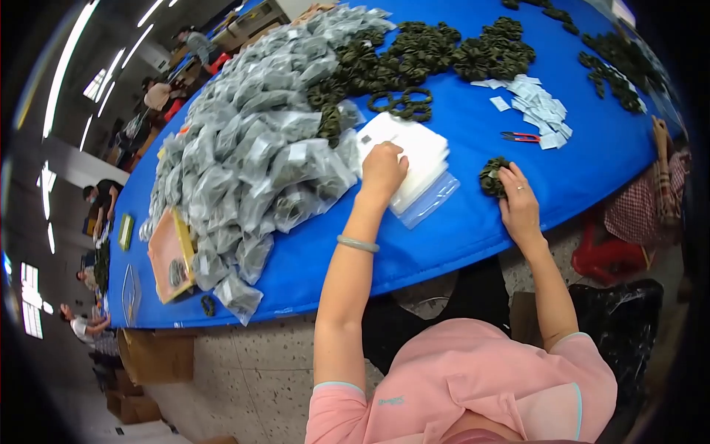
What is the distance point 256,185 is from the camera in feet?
1.386

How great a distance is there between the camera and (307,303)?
0.451 meters

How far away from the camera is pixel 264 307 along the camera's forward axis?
48.2 cm

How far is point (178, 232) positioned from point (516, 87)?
101.8 centimetres

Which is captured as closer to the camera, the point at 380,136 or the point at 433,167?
the point at 433,167

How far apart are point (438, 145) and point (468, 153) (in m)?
0.066

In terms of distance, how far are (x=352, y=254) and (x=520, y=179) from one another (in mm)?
326

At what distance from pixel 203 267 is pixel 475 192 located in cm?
64.3

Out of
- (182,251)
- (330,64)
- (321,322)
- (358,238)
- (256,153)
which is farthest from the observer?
(182,251)

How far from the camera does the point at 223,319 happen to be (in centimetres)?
52.9

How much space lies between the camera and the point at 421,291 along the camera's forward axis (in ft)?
3.511

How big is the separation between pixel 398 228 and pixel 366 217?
94mm

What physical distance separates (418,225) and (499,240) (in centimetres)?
16.3

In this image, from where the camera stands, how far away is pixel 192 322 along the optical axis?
578 millimetres

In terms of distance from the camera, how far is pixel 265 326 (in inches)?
53.76

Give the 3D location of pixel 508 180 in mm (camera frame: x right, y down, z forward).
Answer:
(271, -78, 322)

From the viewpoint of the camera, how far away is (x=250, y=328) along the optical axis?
4.478 feet

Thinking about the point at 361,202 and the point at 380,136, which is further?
the point at 380,136

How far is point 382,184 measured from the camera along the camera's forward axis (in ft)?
1.170

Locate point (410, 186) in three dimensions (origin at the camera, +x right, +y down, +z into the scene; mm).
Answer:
(112, -75, 430)

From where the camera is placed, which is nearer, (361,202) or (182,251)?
(361,202)

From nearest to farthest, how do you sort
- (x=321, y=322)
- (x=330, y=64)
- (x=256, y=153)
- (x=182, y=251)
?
(x=321, y=322) → (x=256, y=153) → (x=330, y=64) → (x=182, y=251)

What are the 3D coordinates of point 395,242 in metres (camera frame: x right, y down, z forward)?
(0.079, 0.032, 0.419)
